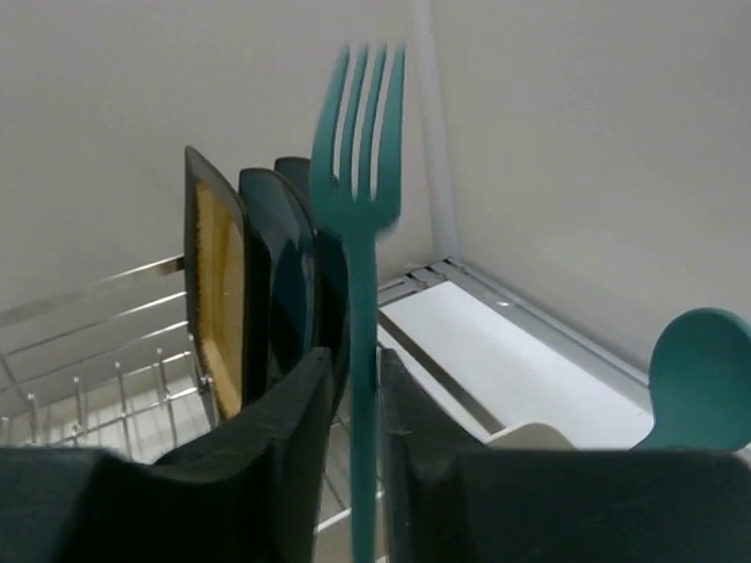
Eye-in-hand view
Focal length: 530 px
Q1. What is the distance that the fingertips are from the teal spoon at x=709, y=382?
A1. I estimate 0.103 meters.

